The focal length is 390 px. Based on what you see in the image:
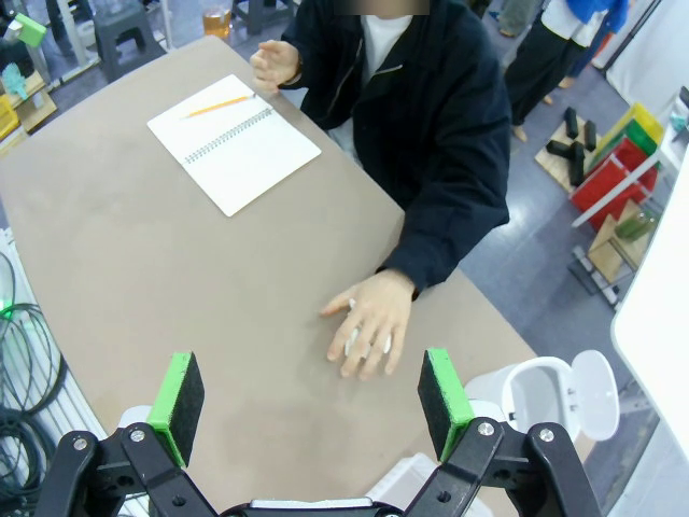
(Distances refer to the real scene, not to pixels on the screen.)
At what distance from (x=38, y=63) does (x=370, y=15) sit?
2089 millimetres

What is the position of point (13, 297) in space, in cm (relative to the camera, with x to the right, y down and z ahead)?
(-69.2, 6.1, 60.6)

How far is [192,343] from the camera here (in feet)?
1.74

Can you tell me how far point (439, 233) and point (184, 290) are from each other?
39.0 cm

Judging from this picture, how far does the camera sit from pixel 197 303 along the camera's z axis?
553 millimetres

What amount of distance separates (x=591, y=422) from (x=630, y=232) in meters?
1.46

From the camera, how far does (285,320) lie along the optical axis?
0.56m

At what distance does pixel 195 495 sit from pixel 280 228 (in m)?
0.56

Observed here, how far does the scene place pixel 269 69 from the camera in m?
0.61

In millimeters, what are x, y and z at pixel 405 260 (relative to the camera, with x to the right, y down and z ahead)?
(84, -11, 540)

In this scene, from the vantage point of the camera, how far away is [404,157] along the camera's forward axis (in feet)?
2.60

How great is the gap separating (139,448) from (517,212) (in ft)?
6.64

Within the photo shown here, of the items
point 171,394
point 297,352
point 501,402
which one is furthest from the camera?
point 297,352

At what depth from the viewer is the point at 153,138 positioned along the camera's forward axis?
25.48 inches

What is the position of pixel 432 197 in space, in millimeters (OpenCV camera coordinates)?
(138, -112, 605)

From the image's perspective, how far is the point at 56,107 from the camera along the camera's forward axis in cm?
147.5

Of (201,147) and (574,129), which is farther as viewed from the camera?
(574,129)

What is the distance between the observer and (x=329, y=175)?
2.202 feet

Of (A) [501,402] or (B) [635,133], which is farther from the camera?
(B) [635,133]

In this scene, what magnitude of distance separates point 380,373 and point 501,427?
1.567 feet

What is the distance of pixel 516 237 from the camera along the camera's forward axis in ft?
5.88

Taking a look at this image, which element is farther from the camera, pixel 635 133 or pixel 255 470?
pixel 635 133

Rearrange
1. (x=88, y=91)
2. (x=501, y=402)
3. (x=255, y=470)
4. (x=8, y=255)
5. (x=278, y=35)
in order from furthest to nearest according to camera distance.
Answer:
(x=278, y=35)
(x=88, y=91)
(x=8, y=255)
(x=255, y=470)
(x=501, y=402)
